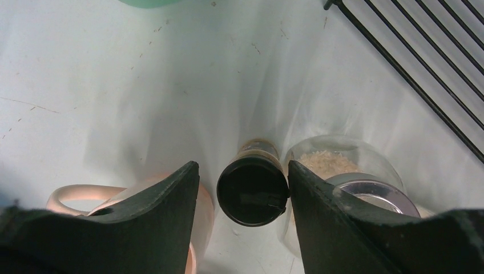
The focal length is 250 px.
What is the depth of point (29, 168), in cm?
25.8
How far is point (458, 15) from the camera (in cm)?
21.3
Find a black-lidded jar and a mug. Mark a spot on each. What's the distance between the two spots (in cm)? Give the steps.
Black-lidded jar: at (253, 189), depth ≈ 13.7 cm
Mug: at (75, 192), depth ≈ 19.0 cm
Offset in the image plane ≈ 13.8 cm
Depth offset = 19.0 − 13.7 = 5.3 cm
Distance = √(offset in the image plane² + depth offset²) = √(13.8² + 5.3²) = 14.8 cm
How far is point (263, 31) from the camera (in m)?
0.228
